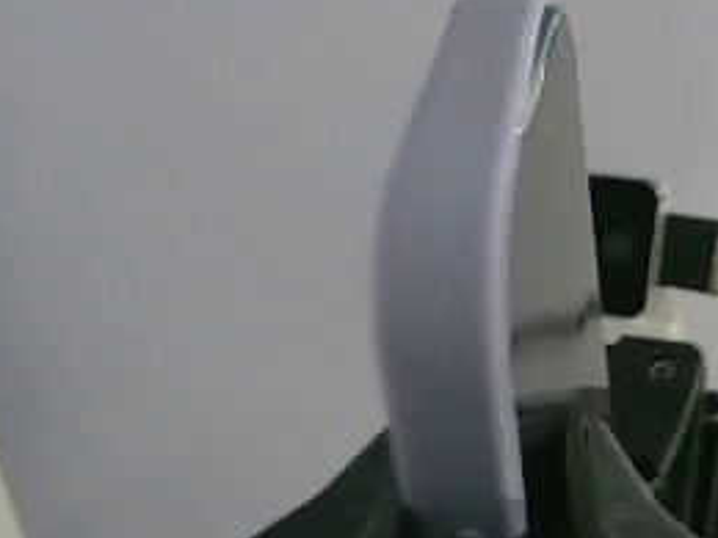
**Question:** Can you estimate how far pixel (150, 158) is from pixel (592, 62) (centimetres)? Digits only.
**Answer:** 32.1

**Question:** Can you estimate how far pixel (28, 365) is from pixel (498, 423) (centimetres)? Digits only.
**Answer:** 75.5

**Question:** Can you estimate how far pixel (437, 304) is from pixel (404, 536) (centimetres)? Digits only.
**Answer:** 2.4

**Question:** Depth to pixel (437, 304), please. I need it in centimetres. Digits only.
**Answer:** 9.2

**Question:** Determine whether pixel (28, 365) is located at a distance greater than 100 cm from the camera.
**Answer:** No

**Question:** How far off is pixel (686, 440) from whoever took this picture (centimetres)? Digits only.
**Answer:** 26.0

